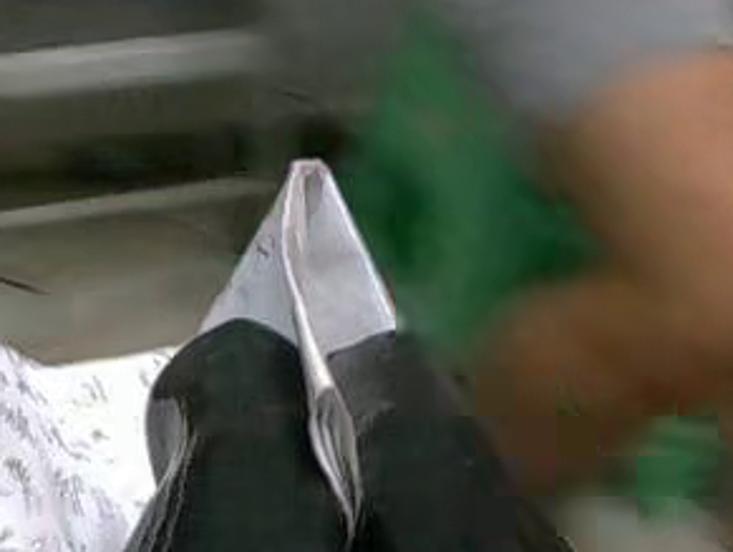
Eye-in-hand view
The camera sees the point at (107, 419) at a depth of 5.0 inches.
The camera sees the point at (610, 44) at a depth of 25.1 inches.
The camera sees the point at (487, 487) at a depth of 2.8 inches.
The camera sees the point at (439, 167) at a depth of 36.7 inches.
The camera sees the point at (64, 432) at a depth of 4.8 inches.
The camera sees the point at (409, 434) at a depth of 3.0 inches.
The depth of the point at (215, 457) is 2.8 inches.
